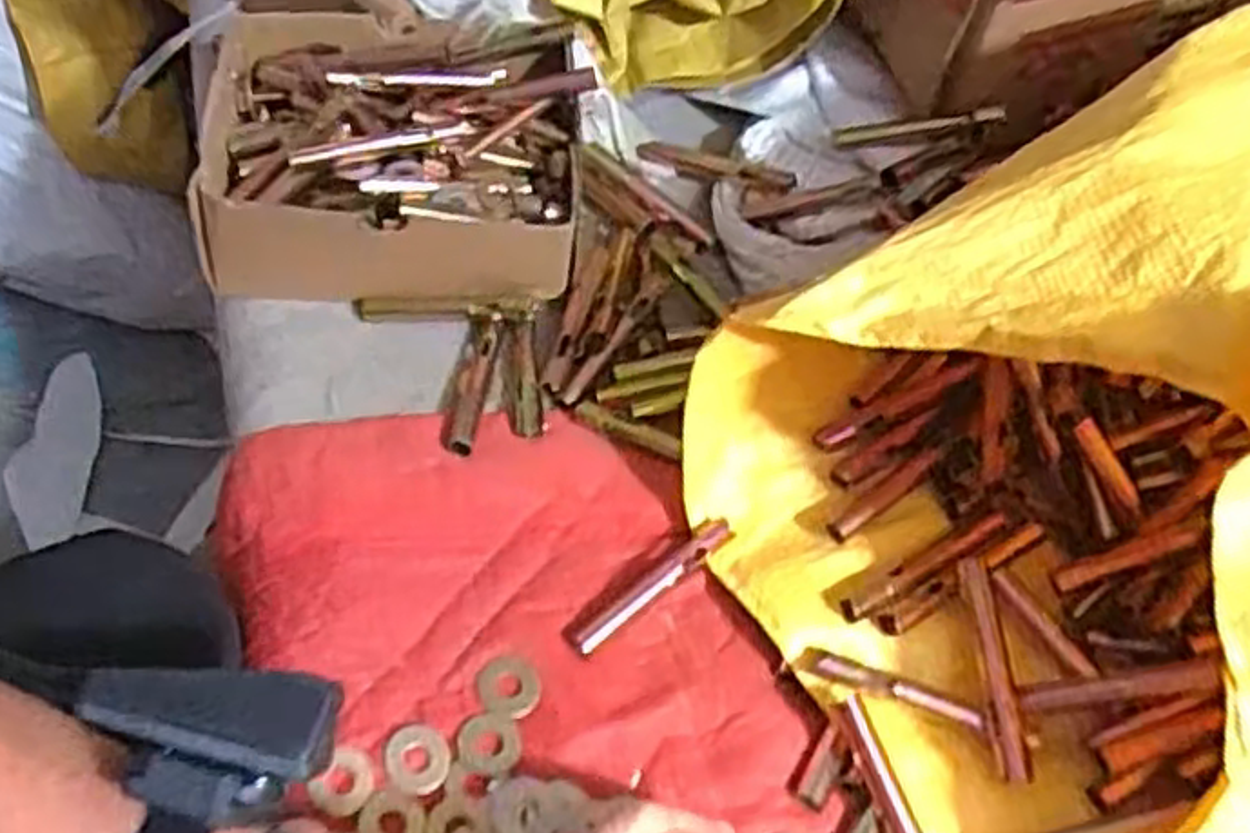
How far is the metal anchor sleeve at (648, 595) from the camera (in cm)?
46.6
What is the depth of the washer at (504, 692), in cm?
44.5
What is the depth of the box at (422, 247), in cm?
57.2
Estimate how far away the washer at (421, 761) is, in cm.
42.4
